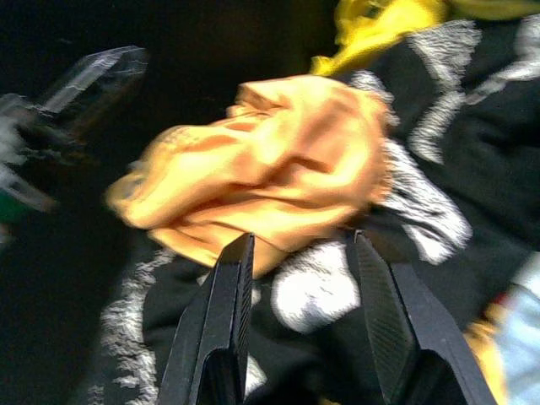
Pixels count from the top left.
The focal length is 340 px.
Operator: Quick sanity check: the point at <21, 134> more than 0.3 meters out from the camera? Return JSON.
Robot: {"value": false}
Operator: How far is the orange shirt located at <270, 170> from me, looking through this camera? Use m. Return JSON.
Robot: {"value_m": 0.176}
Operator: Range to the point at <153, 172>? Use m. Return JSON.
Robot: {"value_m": 0.213}
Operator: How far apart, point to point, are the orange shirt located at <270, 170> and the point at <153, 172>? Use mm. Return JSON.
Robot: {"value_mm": 81}
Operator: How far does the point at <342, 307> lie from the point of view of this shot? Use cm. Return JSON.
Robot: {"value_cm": 13.0}
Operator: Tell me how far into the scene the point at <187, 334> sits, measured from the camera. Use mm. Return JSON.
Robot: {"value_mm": 72}
